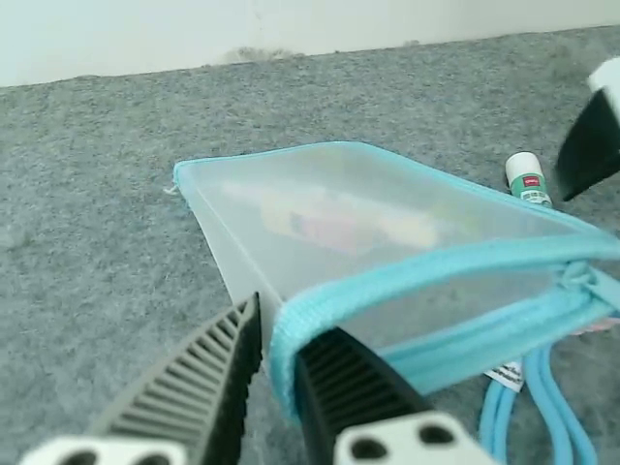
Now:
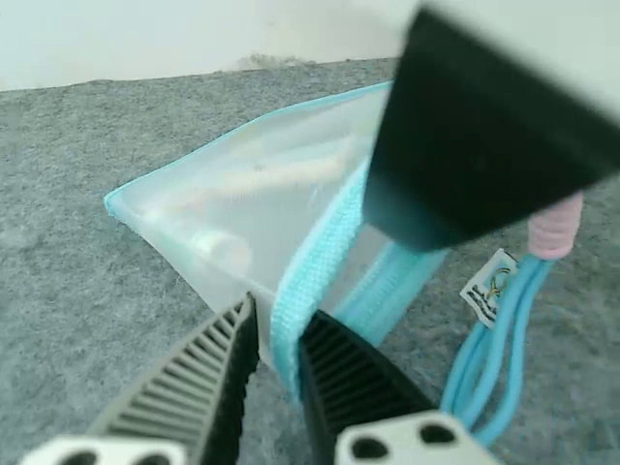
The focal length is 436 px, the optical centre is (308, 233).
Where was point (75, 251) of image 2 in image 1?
[63, 249]
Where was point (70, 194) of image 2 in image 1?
[57, 192]
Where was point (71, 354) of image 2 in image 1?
[60, 352]
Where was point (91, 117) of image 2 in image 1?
[77, 114]
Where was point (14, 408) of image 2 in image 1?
[3, 408]
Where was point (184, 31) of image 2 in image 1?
[170, 25]
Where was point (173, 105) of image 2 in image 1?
[161, 99]
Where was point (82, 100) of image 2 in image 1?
[68, 96]
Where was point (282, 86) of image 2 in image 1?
[270, 79]
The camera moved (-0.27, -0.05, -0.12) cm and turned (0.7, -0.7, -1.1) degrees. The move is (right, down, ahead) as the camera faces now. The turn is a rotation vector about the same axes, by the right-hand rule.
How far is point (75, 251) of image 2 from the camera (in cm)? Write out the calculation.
In image 1: (63, 249)
Lens distortion: small
Without the rotation = (63, 249) rotated by (-0.7, 0.7, 1.1) degrees = (70, 250)
Parallax in x = 70 - 75 = -5 px, too small to triangulate
Estimated depth ≈ 27.1 cm
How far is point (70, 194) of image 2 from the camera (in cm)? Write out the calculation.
In image 1: (57, 192)
Lens distortion: small
Without the rotation = (57, 192) rotated by (-0.7, 0.7, 1.1) degrees = (65, 193)
Parallax in x = 65 - 70 = -5 px, too small to triangulate
Estimated depth ≈ 30.7 cm
